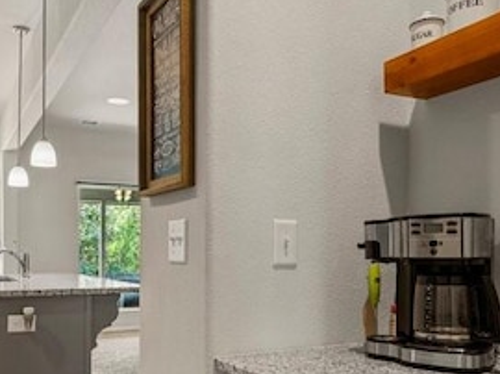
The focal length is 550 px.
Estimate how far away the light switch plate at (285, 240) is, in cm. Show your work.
Edges: (285, 219), (285, 268)
True span ≈ 13.0 cm
Span in pixels = 268 - 219 = 49 px
Distance = focal length · true span / span in pixels = 550 · 13.0 / 49 = 145.9 cm
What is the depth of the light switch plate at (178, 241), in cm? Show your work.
Edges: (177, 218), (177, 264)
True span ≈ 12.8 cm
Span in pixels = 264 - 218 = 46 px
Distance = focal length · true span / span in pixels = 550 · 12.8 / 46 = 153.0 cm
